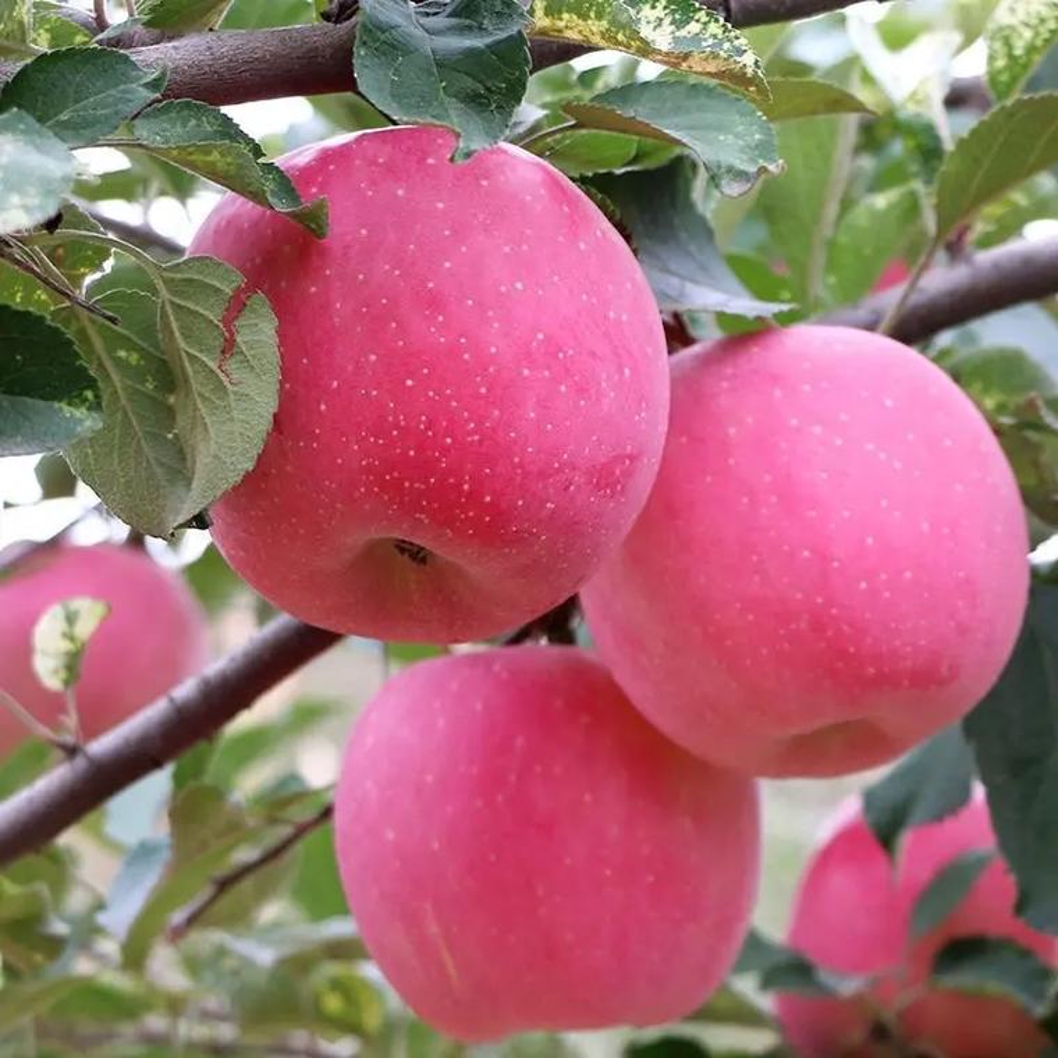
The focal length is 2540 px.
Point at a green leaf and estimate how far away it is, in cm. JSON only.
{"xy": [178, 394], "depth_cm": 42.3}
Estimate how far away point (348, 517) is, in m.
0.420
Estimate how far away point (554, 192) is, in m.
0.431
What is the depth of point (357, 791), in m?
0.568
